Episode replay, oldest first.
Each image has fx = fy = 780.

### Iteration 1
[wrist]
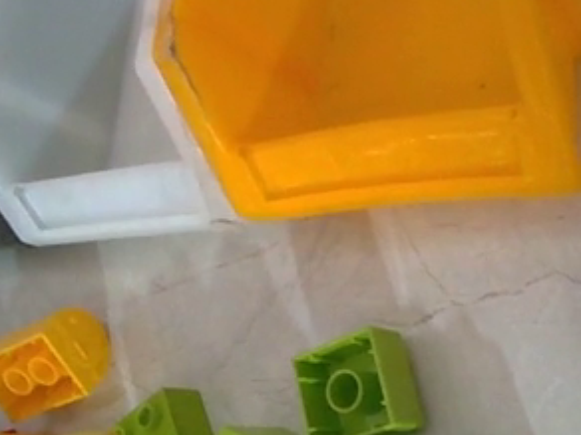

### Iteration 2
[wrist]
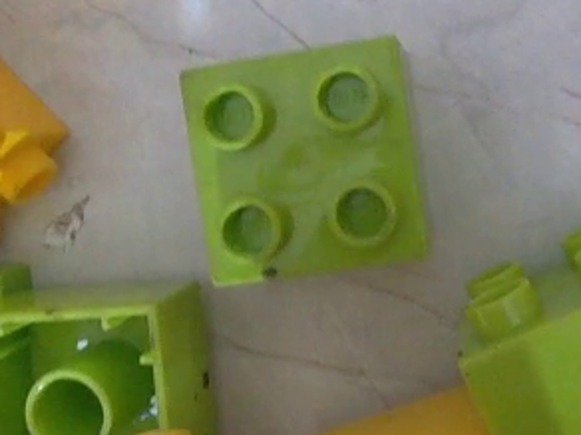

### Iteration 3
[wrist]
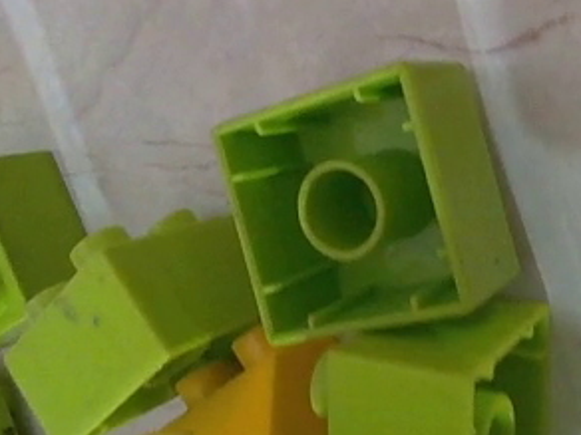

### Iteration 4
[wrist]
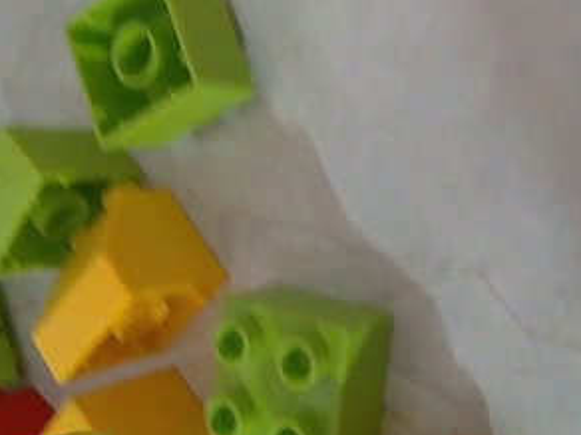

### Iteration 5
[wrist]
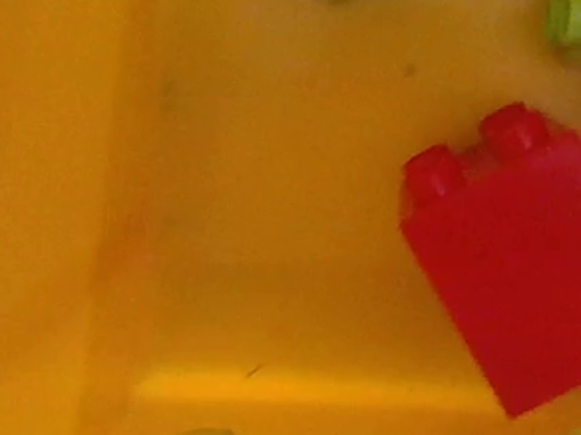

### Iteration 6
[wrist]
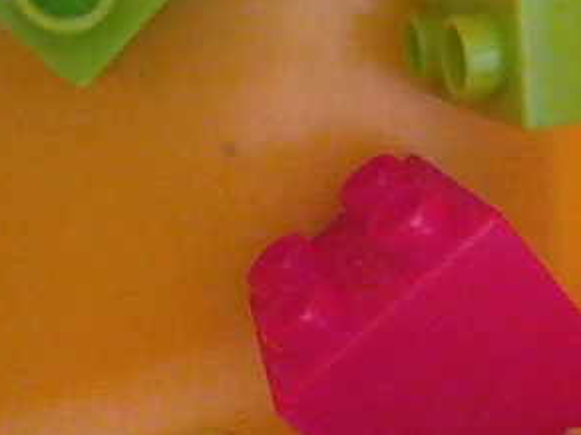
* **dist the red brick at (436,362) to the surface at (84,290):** 5.2 cm
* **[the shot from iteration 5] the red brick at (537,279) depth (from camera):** 12.2 cm
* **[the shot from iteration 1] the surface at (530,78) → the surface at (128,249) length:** 21.5 cm
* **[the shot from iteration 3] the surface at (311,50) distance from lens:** 12.7 cm
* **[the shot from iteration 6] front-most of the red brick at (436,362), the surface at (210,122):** The red brick at (436,362)
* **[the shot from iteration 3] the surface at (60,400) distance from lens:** 12.6 cm
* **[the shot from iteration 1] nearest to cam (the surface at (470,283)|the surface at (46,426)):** The surface at (470,283)
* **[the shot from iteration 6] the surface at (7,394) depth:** 11.3 cm
